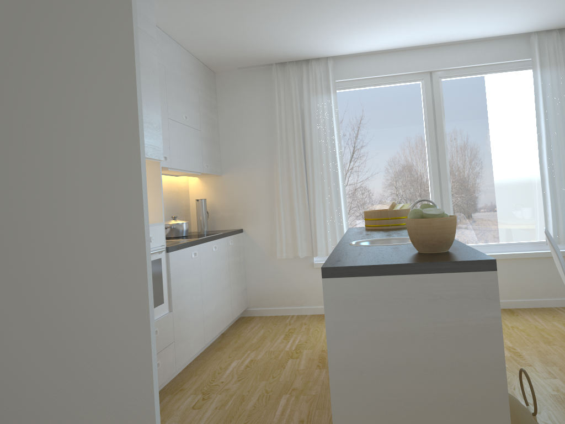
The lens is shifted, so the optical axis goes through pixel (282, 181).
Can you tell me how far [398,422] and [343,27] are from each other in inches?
134

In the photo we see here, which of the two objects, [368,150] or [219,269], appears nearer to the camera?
[219,269]

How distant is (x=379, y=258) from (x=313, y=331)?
2.79 meters

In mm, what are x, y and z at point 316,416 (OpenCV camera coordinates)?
(189, 1307, 2714)

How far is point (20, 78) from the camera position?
3.28ft

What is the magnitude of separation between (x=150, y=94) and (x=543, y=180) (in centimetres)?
382

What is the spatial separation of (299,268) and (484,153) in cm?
226

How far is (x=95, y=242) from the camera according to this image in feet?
3.14

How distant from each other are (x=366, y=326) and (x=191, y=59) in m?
3.64

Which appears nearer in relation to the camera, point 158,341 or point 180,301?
point 158,341

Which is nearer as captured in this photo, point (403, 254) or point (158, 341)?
point (403, 254)

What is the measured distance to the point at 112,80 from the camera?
3.16 ft

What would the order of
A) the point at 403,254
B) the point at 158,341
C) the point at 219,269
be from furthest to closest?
the point at 219,269
the point at 158,341
the point at 403,254

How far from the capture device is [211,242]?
4.27 metres

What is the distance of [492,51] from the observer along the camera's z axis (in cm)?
496

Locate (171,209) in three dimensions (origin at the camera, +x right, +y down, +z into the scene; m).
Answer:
(-1.12, 0.29, 4.96)

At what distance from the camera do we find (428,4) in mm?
3914

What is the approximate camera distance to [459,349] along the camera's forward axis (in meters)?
1.68

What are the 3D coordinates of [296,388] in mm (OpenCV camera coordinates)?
(91, 1334, 3146)

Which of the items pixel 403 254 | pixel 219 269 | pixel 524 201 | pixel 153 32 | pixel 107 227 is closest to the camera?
pixel 107 227

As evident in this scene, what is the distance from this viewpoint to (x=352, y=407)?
1.74m

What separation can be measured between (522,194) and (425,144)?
42.8 inches

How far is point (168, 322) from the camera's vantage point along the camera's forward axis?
3.27m
